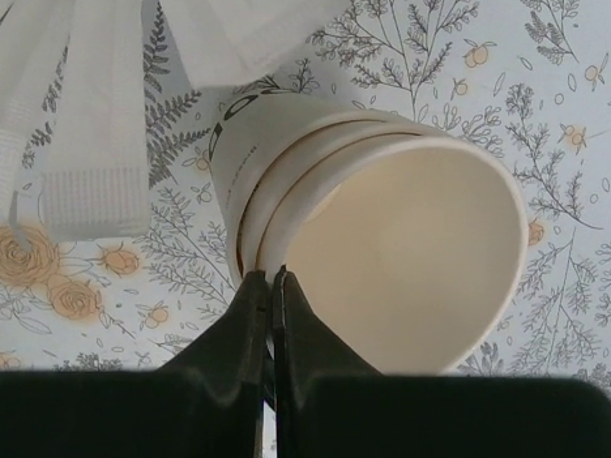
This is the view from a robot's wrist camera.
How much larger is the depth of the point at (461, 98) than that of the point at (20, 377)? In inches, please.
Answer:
10.5 in
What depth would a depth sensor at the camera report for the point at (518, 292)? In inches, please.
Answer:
14.6 in
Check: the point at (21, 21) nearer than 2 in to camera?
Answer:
no
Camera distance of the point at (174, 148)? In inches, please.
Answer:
10.9 in
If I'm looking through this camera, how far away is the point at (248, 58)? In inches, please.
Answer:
2.5 in
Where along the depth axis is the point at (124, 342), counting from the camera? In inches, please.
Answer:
12.8 in
